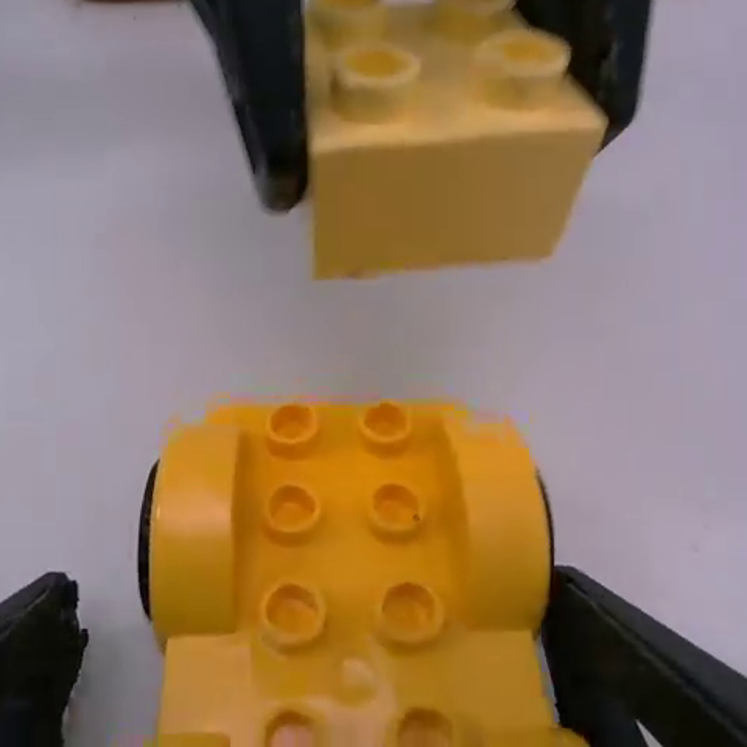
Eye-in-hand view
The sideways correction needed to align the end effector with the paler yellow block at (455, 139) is 15 millimetres to the right.
